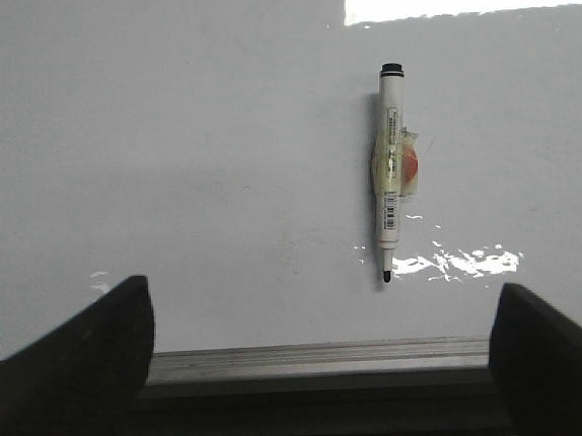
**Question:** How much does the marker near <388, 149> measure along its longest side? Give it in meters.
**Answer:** Approximately 0.139 m.

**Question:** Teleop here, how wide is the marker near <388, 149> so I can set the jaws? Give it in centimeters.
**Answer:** Approximately 1.7 cm.

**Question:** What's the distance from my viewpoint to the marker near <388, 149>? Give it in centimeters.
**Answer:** It's about 31.6 cm away.

